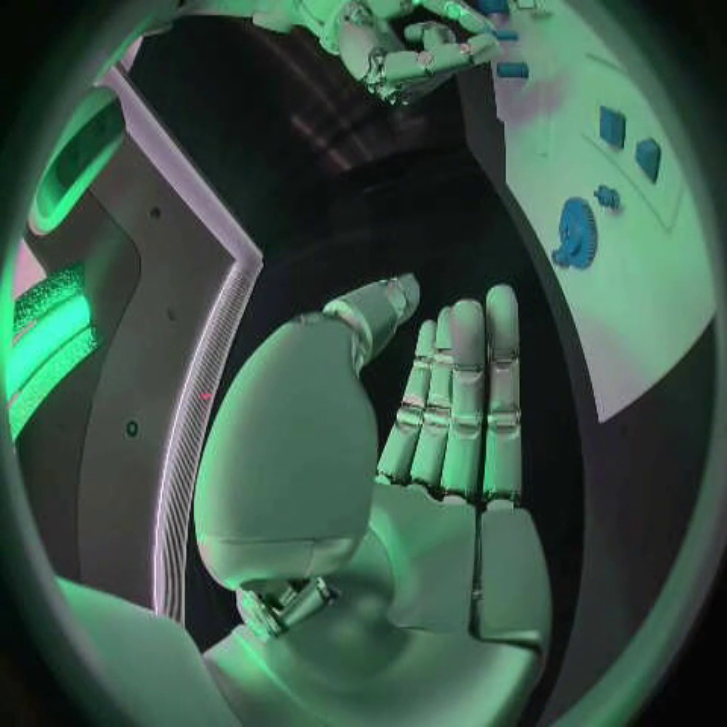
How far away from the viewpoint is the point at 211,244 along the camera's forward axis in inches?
49.06

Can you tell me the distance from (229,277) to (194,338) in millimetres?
473

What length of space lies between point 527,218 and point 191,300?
175.0cm

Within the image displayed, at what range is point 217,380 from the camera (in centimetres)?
121.7

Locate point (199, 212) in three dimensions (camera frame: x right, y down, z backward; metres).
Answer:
(-1.329, -0.960, -1.146)

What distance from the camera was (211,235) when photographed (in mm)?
1245

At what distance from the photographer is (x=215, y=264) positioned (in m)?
1.275

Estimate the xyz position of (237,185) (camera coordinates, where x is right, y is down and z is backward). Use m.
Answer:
(-1.041, -1.150, -1.230)

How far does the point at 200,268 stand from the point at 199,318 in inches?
12.45

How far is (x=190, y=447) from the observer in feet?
3.287

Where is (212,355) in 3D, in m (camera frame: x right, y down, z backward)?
(-1.076, -0.045, -1.209)

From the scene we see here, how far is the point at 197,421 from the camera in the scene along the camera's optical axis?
107.4 centimetres

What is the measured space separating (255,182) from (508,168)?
1661mm

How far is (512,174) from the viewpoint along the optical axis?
260 mm

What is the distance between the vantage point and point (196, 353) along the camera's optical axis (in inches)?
44.24

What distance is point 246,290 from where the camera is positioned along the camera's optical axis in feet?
4.747
